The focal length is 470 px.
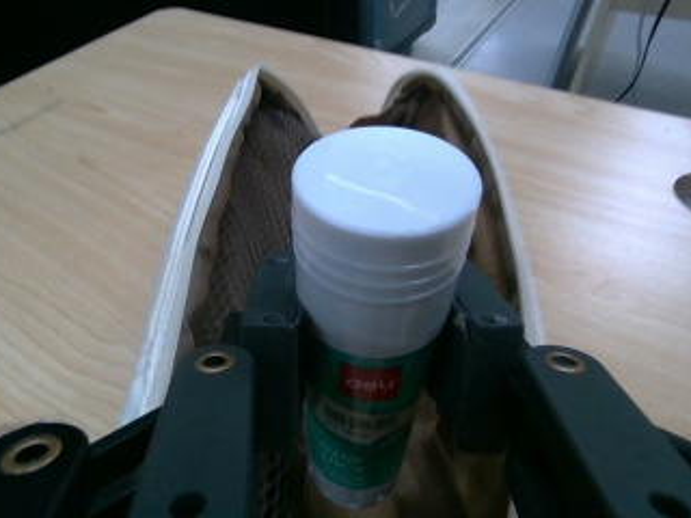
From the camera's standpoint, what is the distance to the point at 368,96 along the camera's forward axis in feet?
1.253

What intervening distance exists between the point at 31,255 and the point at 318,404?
0.836 ft

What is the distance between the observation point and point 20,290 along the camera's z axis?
0.822ft

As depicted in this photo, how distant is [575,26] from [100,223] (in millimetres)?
1614

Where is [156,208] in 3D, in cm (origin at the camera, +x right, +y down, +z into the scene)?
(-12.1, -3.2, 29.3)

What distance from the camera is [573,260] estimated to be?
0.848ft

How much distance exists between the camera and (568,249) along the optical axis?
263 mm

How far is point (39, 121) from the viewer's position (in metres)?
0.367

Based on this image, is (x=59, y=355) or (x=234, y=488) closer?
(x=234, y=488)

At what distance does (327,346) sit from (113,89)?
41.2 cm

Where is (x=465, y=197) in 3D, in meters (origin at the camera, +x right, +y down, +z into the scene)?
(0.017, -0.009, 0.068)

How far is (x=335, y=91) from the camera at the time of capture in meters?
0.387

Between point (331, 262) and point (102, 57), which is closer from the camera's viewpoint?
point (331, 262)

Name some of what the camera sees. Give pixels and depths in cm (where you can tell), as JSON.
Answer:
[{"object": "open pencil case", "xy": [191, 268]}, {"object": "glue stick", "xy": [381, 281], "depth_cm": 6.8}]

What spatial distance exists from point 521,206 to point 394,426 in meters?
0.228

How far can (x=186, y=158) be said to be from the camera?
328 millimetres

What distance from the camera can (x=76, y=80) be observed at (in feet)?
1.351

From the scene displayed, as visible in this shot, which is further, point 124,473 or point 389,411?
point 389,411
